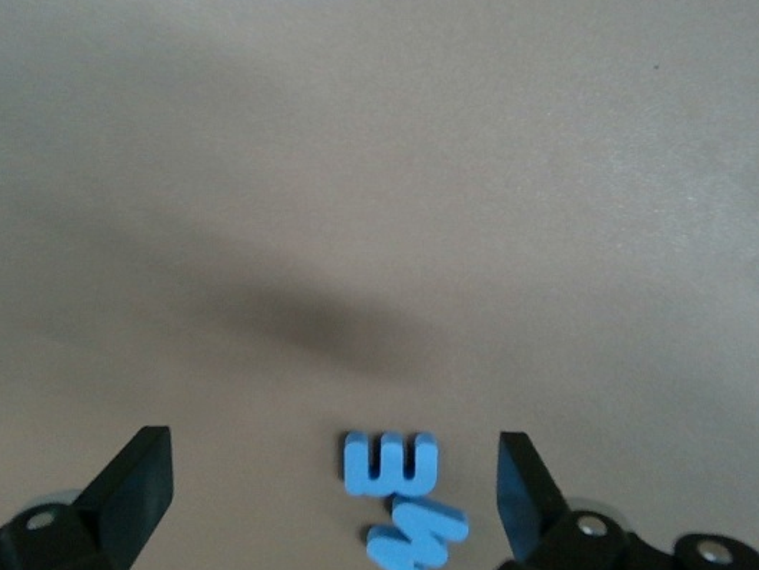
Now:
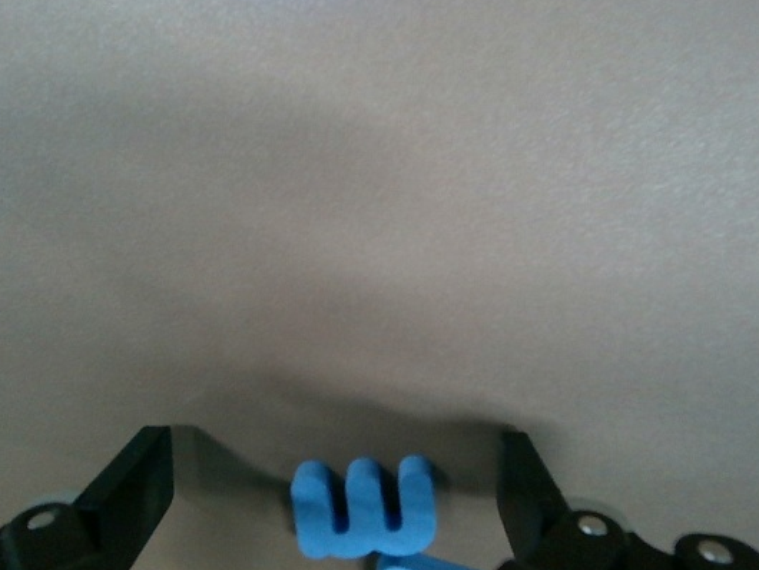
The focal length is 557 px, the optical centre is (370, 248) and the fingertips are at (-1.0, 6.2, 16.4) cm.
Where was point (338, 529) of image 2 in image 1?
[372, 476]
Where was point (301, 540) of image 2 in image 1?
[346, 483]
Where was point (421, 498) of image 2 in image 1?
[429, 459]
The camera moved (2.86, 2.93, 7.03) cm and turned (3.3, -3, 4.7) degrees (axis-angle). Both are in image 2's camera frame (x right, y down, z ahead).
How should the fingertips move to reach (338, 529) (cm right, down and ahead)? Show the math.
Match in image 1: (372, 476)
Lens distortion: small
With the camera's turn undone = (372, 476) rotated by (-3.3, 3, -4.7) degrees = (422, 513)
Disparity in x = 422 − 338 = 84 px
Pixels from centre = 422 − 370 = 52 px
Depth = (focal length × move right − pixels from centre × move ahead) ÷ disparity = (557 × 2.86 − 52 × 7.03) ÷ 84 = (1593.02 − 365.56) ÷ 84 = 1227.46 ÷ 84 = 14.6 cm
Right of the camera = (x − centre x) × depth ÷ focal length = (338 − 370) × 14.6 ÷ 557 = -0.8 cm
Down from the camera = (y − centre y) × depth ÷ focal length = (529 − 248) × 14.6 ÷ 557 = 7.4 cm
From the fingertips = (right, down, depth) − fingertips = (-0.8, 7.4, 14.6) − (-1.0, 6.2, 16.4) = (0.2, 1.2, -1.8) cm
Is that point where the fingertips would close? yes
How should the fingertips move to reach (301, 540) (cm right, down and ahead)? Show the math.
Match in image 1: (346, 483)
Lens distortion: small
With the camera's turn undone = (346, 483) rotated by (-3.3, 3, -4.7) degrees = (396, 522)
Disparity in x = 396 − 301 = 95 px
Pixels from centre = 396 − 370 = 26 px
Depth = (focal length × move right − pixels from centre × move ahead) ÷ disparity = (557 × 2.86 − 26 × 7.03) ÷ 95 = (1593.02 − 182.78) ÷ 95 = 1410.24 ÷ 95 = 14.8 cm
Right of the camera = (x − centre x) × depth ÷ focal length = (301 − 370) × 14.8 ÷ 557 = -1.8 cm
Down from the camera = (y − centre y) × depth ÷ focal length = (540 − 248) × 14.8 ÷ 557 = 7.8 cm
From the fingertips = (right, down, depth) − fingertips = (-1.8, 7.8, 14.8) − (-1.0, 6.2, 16.4) = (-0.8, 1.6, -1.6) cm
Is that point where the fingertips would close? maybe
